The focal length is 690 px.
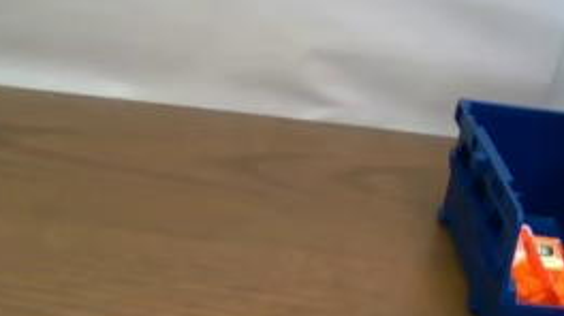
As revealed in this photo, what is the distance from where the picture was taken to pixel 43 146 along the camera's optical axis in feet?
1.711

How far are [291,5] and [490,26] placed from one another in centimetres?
15.7

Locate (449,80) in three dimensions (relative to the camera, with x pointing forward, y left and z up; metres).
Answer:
(0.586, -0.137, 0.062)

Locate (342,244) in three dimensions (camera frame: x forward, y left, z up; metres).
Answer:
(0.449, -0.039, -0.057)

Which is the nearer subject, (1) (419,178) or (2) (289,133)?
(1) (419,178)

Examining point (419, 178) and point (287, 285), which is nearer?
point (287, 285)

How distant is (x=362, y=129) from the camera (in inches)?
24.32

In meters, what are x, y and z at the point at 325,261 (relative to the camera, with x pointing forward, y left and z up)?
(0.429, -0.027, -0.065)

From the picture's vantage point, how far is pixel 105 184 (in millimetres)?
482

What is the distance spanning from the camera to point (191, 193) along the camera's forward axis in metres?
0.484

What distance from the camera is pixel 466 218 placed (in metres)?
0.427

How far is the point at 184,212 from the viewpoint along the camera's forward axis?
1.515ft

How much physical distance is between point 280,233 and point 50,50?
278mm

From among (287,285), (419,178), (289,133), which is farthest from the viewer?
(289,133)

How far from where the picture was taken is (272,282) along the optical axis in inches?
15.86

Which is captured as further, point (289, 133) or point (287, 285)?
point (289, 133)

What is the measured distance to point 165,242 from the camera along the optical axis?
16.83 inches

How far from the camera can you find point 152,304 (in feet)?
1.220

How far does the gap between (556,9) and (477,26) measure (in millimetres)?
59

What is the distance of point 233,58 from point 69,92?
0.150 m

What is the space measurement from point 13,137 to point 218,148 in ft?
0.523

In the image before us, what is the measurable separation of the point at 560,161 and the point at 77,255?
32.4 centimetres

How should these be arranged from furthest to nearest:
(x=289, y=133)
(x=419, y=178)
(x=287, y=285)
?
(x=289, y=133), (x=419, y=178), (x=287, y=285)
